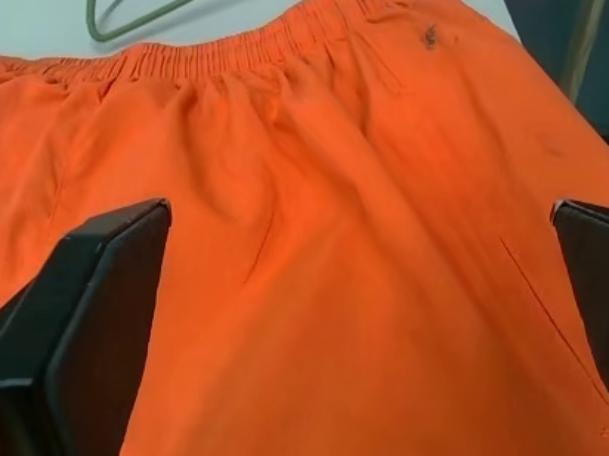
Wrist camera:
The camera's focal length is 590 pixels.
Could you estimate how far the point at (379, 241) is from the camera? Roughly is fine. Reply in plain English.
The depth is 198 mm.
What's the depth to the point at (445, 114)? Roughly is fine. Reply in plain English.
213 mm or so.
which one closer to camera, the point at (305, 19) or the point at (365, 185)? Reply in plain English.
The point at (365, 185) is closest.
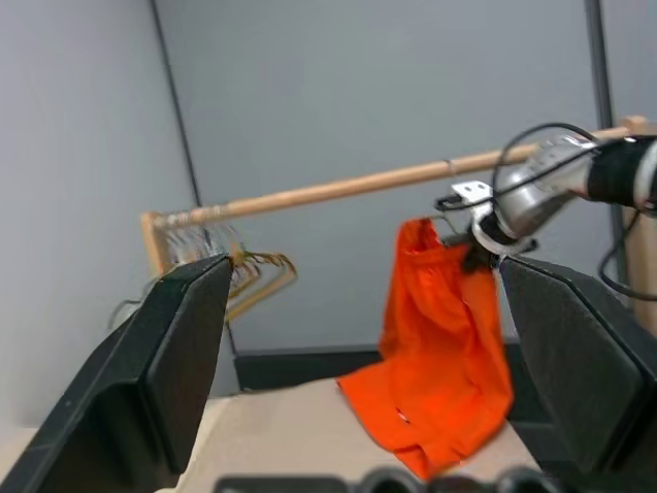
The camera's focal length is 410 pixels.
Could you estimate how far the point at (153, 219) is from the camera? Roughly is fine. Reply in plain English.
The depth is 683 mm.
What's the depth to the point at (602, 385)? Roughly is fine. Reply in plain English.
67 mm or so.
which one closer to camera, the point at (217, 218) or the point at (546, 270)? Reply in plain English.
The point at (546, 270) is closest.
